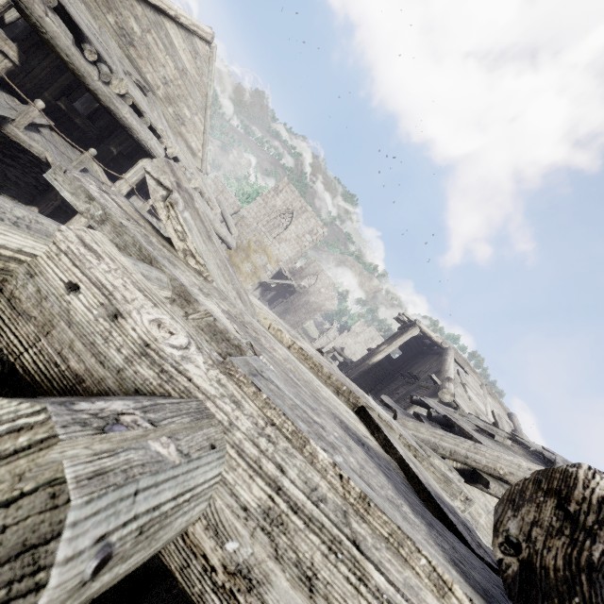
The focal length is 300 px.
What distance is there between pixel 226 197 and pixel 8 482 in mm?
30256

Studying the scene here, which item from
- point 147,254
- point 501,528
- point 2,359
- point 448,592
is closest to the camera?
point 448,592

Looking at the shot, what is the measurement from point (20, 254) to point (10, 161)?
12343mm

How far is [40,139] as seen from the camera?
25.2 ft

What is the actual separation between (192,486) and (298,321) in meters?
49.2

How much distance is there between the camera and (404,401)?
1423 centimetres

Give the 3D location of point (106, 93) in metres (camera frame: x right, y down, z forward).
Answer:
(-5.10, -5.42, 7.87)

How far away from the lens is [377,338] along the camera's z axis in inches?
1903

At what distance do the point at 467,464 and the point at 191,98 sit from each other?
47.3 ft

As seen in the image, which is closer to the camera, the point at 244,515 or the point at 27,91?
the point at 244,515

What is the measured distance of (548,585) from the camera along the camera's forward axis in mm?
733

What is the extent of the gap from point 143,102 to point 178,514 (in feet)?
39.5

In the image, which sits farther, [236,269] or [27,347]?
[236,269]

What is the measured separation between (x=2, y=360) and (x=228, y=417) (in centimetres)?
82

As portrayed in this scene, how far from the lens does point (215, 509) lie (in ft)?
2.17

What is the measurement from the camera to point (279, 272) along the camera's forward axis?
28391 mm

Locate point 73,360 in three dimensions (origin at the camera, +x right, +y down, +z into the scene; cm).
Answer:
(-58, 15, 76)

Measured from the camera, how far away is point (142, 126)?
9.03m

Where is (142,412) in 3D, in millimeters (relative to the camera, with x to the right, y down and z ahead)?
(-288, 200, 544)

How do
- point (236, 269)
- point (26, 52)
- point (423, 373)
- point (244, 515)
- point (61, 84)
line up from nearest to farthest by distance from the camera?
point (244, 515), point (26, 52), point (61, 84), point (423, 373), point (236, 269)

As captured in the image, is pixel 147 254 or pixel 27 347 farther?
pixel 147 254

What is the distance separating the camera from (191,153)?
1348cm

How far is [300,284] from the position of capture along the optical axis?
184 feet
